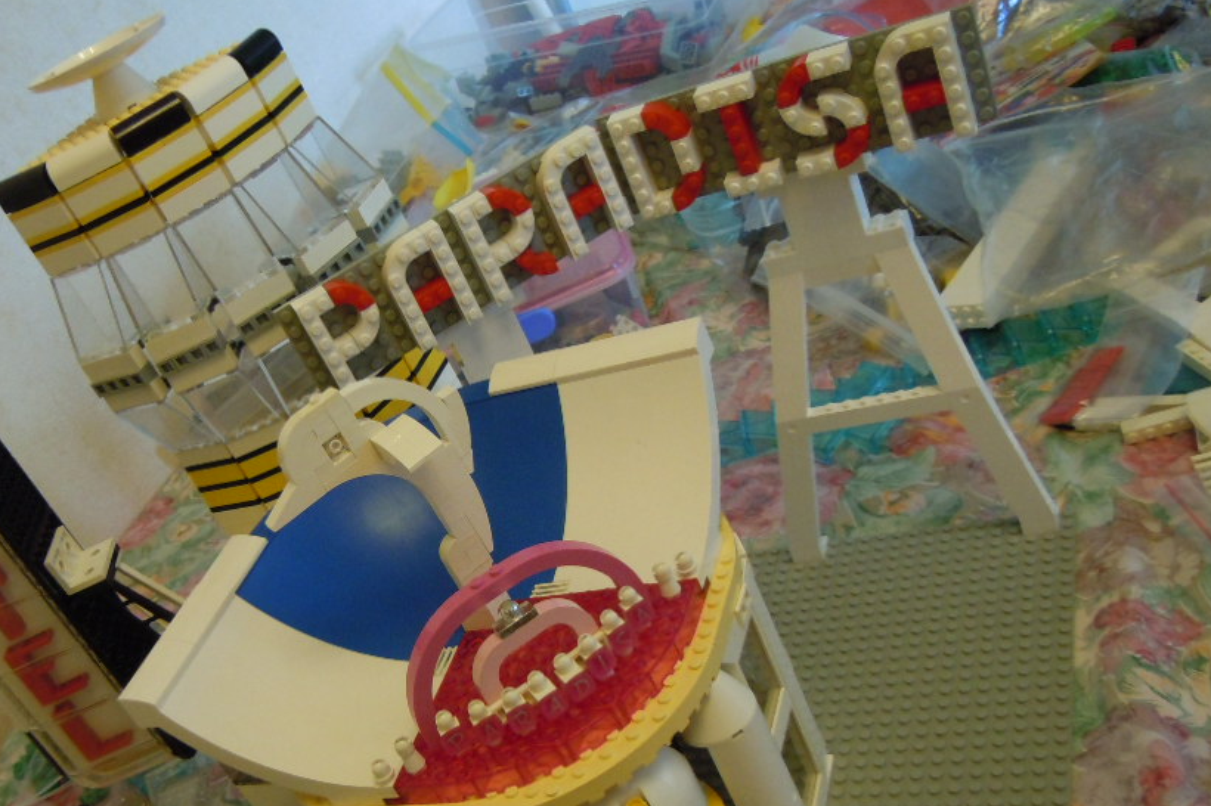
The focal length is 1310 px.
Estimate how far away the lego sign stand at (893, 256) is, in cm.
60.3
